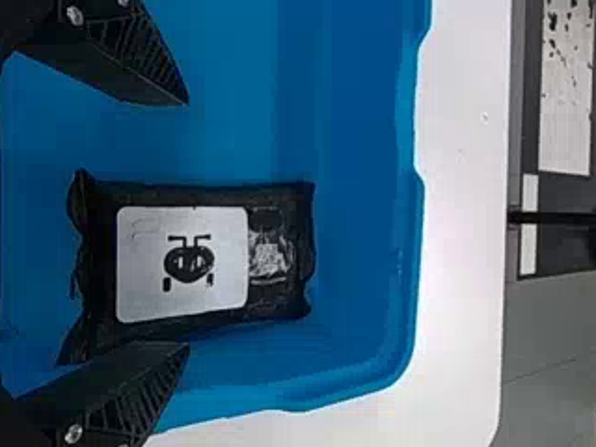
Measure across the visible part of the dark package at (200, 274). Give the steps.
Physical span ≈ 12.9 cm
Edges: (75, 267), (305, 280)
Apparent span = √((305 − 75)² + (280 − 267)²) = 230 px
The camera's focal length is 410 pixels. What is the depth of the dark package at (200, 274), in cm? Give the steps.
Distance from the camera = focal length × physical span ÷ apparent span = 410 × 12.9 ÷ 230 = 23.0 cm
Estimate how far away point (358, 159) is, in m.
0.252
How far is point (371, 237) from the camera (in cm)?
24.3
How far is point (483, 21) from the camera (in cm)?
36.5
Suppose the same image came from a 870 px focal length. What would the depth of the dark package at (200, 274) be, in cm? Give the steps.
Distance from the camera = focal length × physical span ÷ apparent span = 870 × 12.9 ÷ 230 = 48.8 cm
